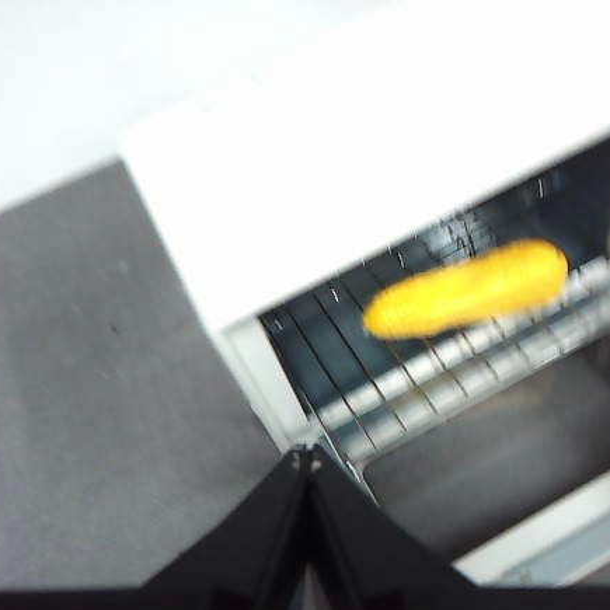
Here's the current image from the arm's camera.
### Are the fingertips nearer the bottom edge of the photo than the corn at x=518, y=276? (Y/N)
Y

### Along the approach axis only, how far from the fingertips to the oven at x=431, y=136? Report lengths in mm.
269

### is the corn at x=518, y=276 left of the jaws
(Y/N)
N

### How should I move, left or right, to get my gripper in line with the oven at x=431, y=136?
right

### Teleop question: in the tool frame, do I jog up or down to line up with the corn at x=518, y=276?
down

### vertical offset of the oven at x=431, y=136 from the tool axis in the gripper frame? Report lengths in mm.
up by 51

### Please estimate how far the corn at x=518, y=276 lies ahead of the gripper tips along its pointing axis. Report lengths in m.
0.305

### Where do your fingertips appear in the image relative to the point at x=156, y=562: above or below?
above

